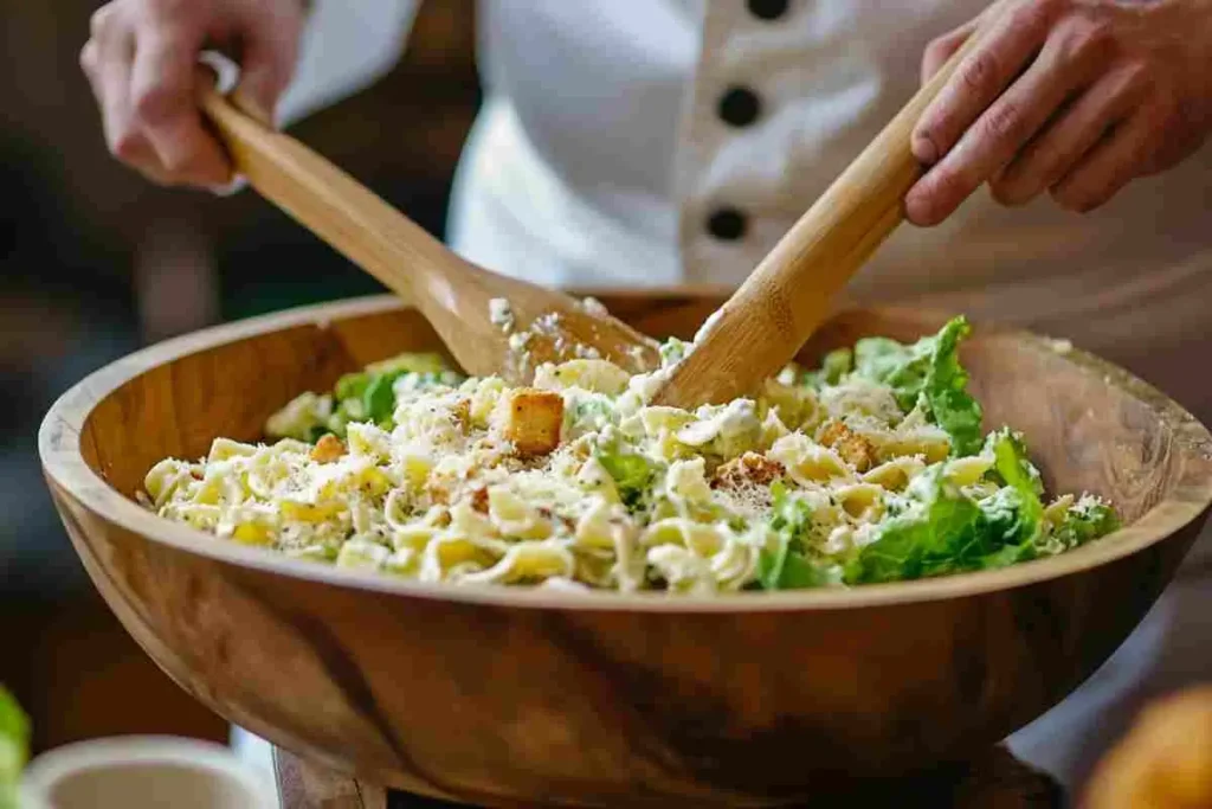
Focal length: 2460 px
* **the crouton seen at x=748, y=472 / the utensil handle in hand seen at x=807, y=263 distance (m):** 0.128
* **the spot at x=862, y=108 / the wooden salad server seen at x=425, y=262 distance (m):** 0.218
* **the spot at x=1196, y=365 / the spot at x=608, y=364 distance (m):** 0.304
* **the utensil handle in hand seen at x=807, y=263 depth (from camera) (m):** 0.946
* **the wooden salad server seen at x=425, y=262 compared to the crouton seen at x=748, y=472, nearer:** crouton
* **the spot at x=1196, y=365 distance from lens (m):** 1.103
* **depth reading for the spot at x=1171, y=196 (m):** 1.094
